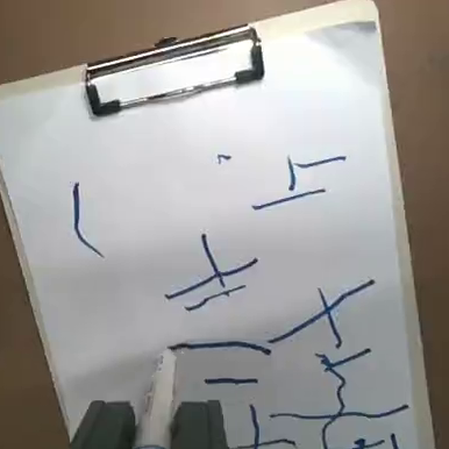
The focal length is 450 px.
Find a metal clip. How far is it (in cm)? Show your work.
Location: (173, 69)
Edges: (85, 89), (262, 49)
Size in the image = √((262 − 85)² + (89 − 49)²) = 181 px
True size ≈ 9.6 cm
Distance from the camera = focal length × true size ÷ size in the image = 450 × 9.6 ÷ 181 = 23.9 cm
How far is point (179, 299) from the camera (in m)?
0.265
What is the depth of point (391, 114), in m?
0.243
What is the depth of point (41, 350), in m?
0.277
